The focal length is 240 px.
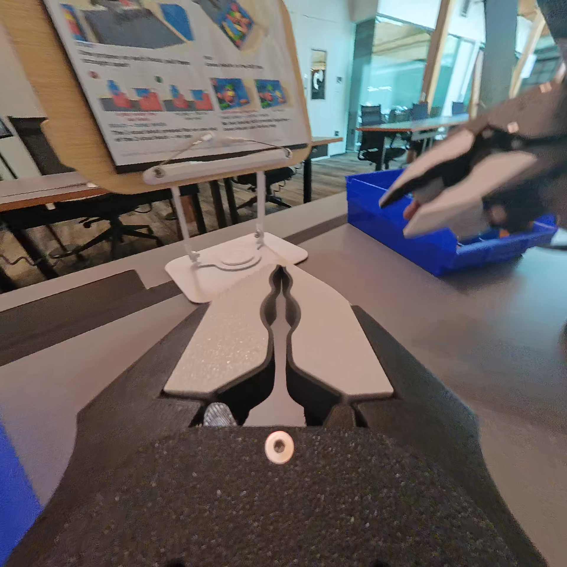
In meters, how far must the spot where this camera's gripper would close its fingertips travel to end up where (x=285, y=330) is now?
0.16

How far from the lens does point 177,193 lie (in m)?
0.34

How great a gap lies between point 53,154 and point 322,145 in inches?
80.77

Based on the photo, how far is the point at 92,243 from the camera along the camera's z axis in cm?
198.7

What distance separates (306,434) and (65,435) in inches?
10.28

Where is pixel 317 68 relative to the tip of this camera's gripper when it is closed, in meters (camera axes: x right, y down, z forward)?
(0.707, -4.398, 4.737)

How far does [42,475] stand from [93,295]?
0.26 m

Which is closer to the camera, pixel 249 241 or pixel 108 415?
pixel 108 415

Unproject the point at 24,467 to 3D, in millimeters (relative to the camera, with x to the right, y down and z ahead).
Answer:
(-201, 143, 184)

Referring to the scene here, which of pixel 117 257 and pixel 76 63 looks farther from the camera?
pixel 117 257

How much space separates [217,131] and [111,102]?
0.12m

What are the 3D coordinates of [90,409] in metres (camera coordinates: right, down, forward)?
(-0.177, 0.115, 0.218)

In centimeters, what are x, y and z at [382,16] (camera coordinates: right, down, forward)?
(192.4, -520.4, 463.4)

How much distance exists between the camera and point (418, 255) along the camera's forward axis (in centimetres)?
38.7

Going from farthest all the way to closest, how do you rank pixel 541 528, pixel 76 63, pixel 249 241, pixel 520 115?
pixel 249 241 → pixel 76 63 → pixel 520 115 → pixel 541 528

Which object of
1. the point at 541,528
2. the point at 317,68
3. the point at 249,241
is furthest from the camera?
the point at 317,68

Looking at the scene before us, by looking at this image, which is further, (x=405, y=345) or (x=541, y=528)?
(x=405, y=345)

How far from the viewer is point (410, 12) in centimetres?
482.6

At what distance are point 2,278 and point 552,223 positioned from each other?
2.32 metres

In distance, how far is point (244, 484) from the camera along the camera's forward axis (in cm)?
4.4

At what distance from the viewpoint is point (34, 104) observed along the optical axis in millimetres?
4228

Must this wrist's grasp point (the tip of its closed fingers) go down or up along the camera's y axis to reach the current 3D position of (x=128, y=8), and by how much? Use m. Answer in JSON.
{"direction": "up", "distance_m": 0.284}

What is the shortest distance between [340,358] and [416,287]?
1.080ft

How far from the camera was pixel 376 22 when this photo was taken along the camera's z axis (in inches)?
184.29

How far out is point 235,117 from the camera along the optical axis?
329 millimetres

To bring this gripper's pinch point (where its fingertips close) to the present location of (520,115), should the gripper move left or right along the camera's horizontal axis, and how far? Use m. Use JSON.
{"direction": "right", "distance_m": 0.186}

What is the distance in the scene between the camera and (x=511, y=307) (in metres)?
0.30
